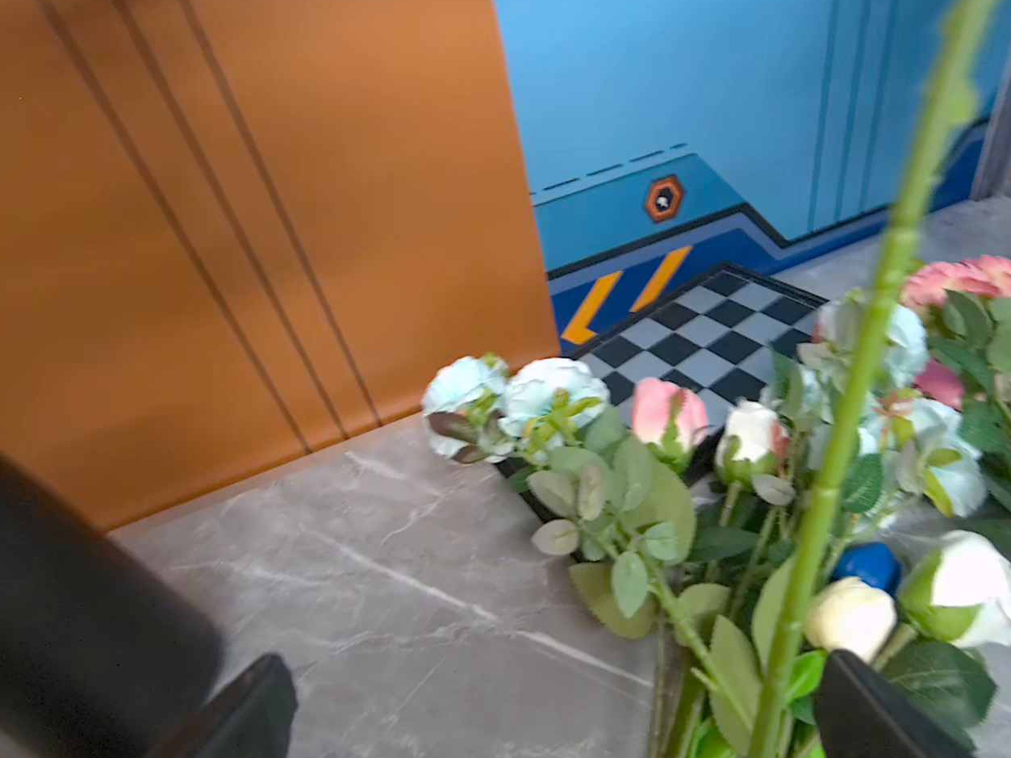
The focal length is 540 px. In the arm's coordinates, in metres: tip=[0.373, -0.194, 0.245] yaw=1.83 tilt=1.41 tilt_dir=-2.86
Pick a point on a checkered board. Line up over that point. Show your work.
Checkered board: pixel (706, 340)
Going straight down, the gripper lands: below the picture
Error right in the picture ≈ 0.106 m
Error up in the picture ≈ 0.358 m
Picture right, in the arm's axes = (cos(yaw), sin(yaw)) = (cos(1.83), sin(1.83)) = (-0.256, 0.967)
Picture up, in the arm's axes = (-sin(yaw), cos(yaw)) = (-0.967, -0.256)
Move = error right × picture right + error up × picture up = 0.106 × (-0.256, 0.967) + 0.358 × (-0.967, -0.256) = (-0.373, 0.011) m
Target = tip + move = (0.373, -0.194) + (-0.373, 0.011) = (0.000, -0.183) m
Distance to move = √((-0.373)² + 0.011²) = 0.373 m
Lined up before moving (within 0.02 m)? 0.373 ≥ 0.02, so no
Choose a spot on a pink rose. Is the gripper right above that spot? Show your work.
Pink rose: pixel (937, 380)
Going straight down, the gripper lands: below the picture
Error right in the picture ≈ 0.244 m
Error up in the picture ≈ 0.255 m
Picture right, in the arm's axes = (cos(yaw), sin(yaw)) = (cos(1.83), sin(1.83)) = (-0.256, 0.967)
Picture up, in the arm's axes = (-sin(yaw), cos(yaw)) = (-0.967, -0.256)
Move = error right × picture right + error up × picture up = 0.244 × (-0.256, 0.967) + 0.255 × (-0.967, -0.256) = (-0.309, 0.171) m
Target = tip + move = (0.373, -0.194) + (-0.309, 0.171) = (0.064, -0.023) m
Distance to move = √((-0.309)² + 0.171²) = 0.353 m
Lined up (within 0.02 m)? 0.353 ≥ 0.02, so no
